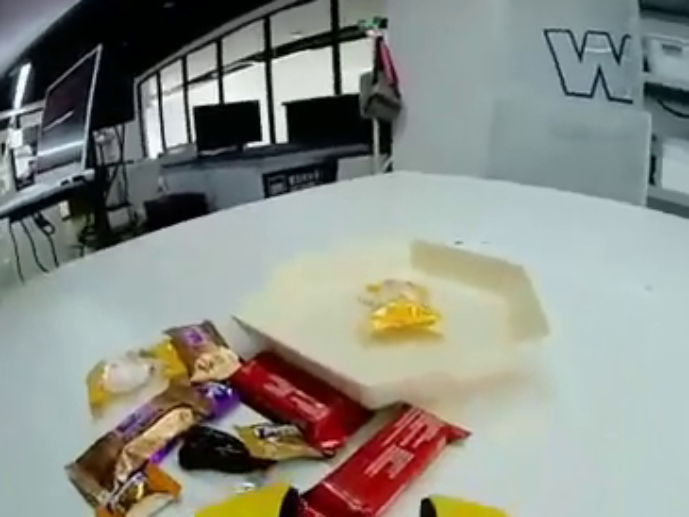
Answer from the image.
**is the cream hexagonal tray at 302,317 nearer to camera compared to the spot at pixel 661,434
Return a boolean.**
False

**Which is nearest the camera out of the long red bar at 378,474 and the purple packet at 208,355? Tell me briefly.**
The long red bar, it seems.

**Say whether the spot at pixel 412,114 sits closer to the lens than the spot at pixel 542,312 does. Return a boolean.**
False

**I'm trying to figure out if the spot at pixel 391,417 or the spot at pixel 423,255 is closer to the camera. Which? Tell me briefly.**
The spot at pixel 391,417 is closer.

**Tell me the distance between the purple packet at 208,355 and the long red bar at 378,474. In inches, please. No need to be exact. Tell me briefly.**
The distance is about 6 inches.

